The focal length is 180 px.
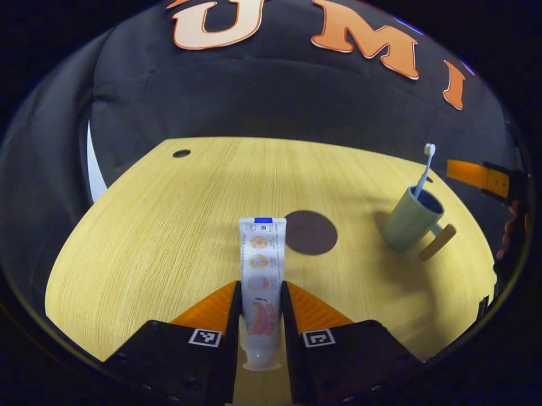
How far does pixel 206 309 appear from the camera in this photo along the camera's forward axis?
0.302ft

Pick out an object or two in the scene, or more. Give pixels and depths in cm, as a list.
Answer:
- green cup (411,223): 21.0 cm
- white toothpaste tube (261,270): 13.3 cm

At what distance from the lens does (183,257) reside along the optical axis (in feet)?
0.689

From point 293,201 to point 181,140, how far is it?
1.565 feet

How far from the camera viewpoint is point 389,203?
33.6cm

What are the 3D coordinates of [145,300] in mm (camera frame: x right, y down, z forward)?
(-151, 136, 150)

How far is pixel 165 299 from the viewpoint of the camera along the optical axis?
158 mm

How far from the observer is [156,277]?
0.179 metres

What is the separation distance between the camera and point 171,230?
0.244m

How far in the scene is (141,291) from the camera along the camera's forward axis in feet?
0.520

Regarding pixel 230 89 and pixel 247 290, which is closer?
pixel 247 290

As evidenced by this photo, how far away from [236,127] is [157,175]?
1.041 feet

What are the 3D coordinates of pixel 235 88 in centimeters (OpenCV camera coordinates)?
(-10.0, -39.6, 43.5)

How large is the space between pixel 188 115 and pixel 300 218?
52.8 cm

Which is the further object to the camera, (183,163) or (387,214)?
(183,163)

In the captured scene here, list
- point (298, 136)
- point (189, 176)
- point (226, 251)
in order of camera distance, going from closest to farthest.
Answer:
1. point (226, 251)
2. point (189, 176)
3. point (298, 136)

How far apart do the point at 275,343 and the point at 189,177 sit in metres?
0.367

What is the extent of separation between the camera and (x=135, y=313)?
0.131 m
